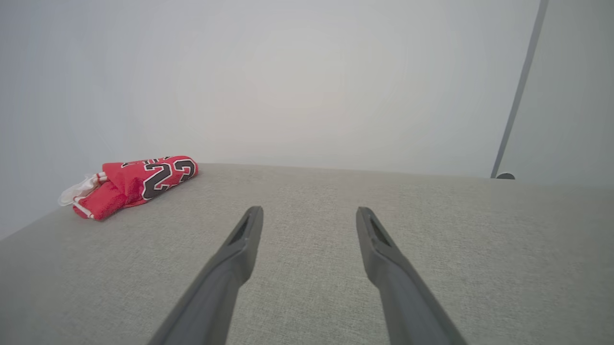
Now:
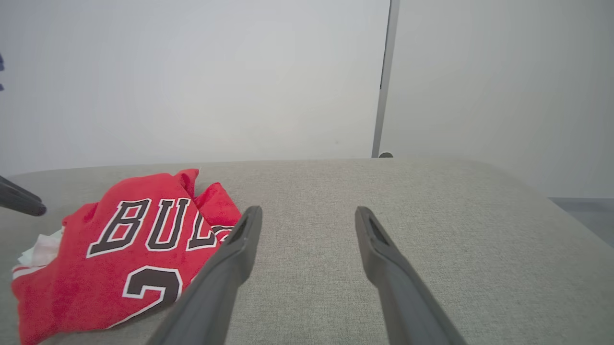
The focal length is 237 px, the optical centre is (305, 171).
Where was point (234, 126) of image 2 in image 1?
[339, 134]
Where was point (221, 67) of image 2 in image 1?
[335, 78]
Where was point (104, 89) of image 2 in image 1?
[230, 97]
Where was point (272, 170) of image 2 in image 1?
[392, 182]
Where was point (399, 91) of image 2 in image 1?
[535, 104]
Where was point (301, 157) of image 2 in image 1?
[404, 170]
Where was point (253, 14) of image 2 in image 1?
[375, 24]
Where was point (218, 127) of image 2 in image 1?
[324, 135]
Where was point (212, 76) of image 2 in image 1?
[326, 86]
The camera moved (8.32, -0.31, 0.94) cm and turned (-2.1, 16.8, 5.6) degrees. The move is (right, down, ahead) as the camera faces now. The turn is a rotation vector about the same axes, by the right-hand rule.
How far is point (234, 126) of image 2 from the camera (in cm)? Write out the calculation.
Same point in image 1: (339, 134)
Lens distortion: small
With the camera's turn undone = (339, 134) rotated by (2.1, -16.8, -5.6) degrees = (265, 125)
Disparity in x = 265 - 234 = 31 px
Pixels from centre = 265 - 305 = -40 px
Depth = (focal length * move right - pixels from centre * move ahead) / disparity = (237 * 8.32 - (-40) * 0.94) / 31 = (1971.84 - (-37.6)) / 31 = 2009.44 / 31 = 64.8 cm
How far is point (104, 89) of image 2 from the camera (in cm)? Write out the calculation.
Same point in image 1: (230, 97)
Lens distortion: too large to triangulate
Depth ≈ 60.9 cm
